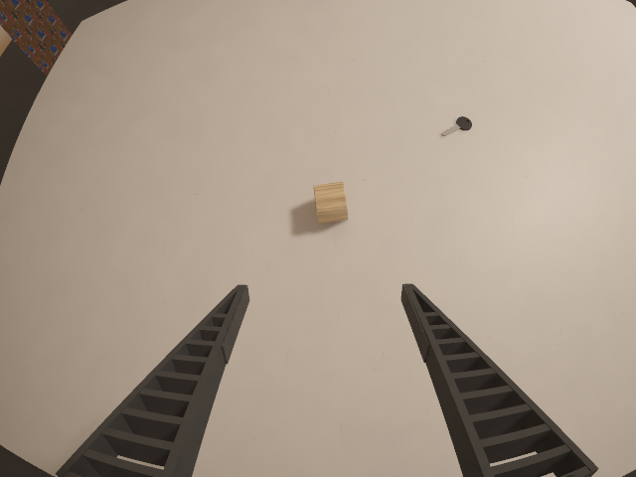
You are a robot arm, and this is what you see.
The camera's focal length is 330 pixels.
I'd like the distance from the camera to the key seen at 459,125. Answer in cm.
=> 39.1 centimetres.
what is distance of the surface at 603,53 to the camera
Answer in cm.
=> 42.5 centimetres.
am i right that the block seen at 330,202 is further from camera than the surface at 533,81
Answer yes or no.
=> No.
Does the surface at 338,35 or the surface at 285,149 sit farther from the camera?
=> The surface at 338,35.
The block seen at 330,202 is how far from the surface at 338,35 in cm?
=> 32.3 centimetres.
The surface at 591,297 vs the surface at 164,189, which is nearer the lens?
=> The surface at 591,297.
